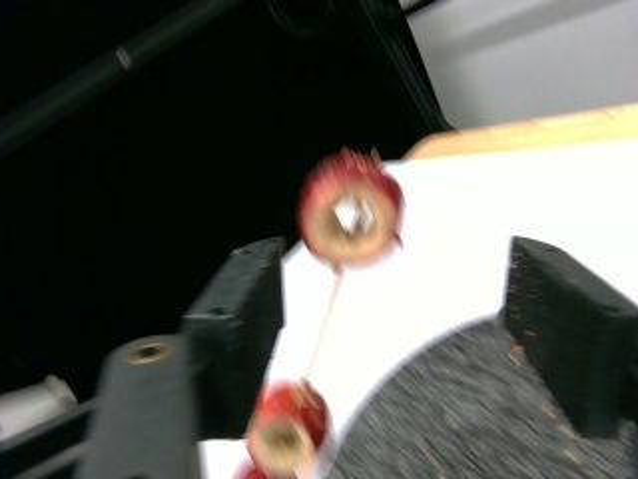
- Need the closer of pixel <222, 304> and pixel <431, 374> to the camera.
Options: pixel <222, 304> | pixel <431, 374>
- pixel <222, 304>
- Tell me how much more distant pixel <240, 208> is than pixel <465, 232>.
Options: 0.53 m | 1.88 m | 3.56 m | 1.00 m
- 1.00 m
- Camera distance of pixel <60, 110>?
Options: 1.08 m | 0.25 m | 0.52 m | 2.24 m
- 1.08 m
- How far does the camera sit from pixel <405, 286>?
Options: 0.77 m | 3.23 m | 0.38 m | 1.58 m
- 0.38 m
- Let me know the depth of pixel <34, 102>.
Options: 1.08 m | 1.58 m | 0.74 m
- 1.08 m
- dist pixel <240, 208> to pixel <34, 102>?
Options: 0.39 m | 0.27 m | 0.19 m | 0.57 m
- 0.57 m
